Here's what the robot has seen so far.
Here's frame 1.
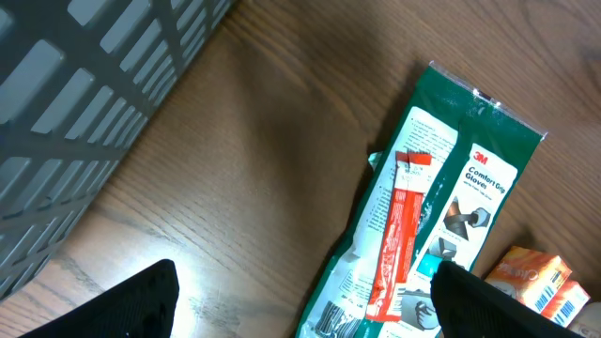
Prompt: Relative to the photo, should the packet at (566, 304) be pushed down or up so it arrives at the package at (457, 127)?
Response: Up.

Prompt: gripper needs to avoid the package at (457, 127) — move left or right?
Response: Left.

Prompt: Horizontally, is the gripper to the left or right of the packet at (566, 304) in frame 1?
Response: Left.

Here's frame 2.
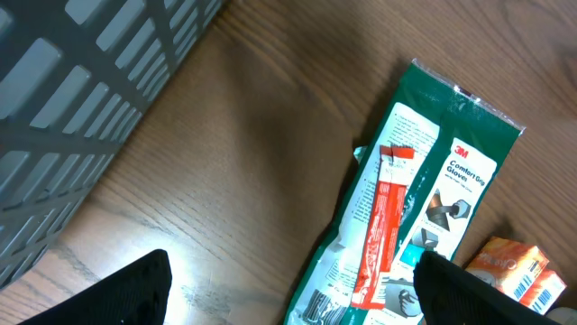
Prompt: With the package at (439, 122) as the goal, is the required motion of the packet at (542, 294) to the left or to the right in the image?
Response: Left.

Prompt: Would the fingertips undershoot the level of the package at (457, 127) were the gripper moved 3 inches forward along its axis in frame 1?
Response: Yes.

